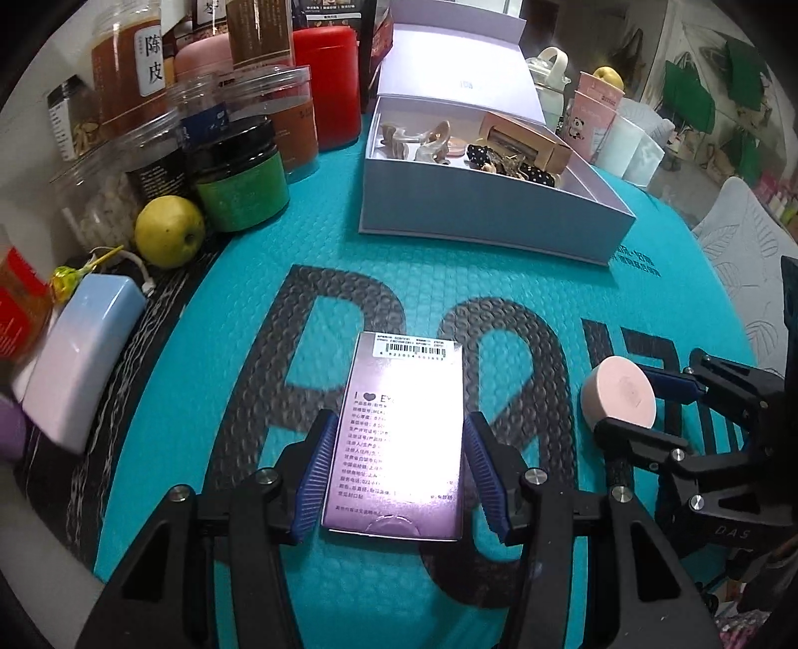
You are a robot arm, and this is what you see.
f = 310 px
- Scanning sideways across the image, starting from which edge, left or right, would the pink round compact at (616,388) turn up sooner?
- right
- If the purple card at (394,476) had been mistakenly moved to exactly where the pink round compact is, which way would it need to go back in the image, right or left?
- left
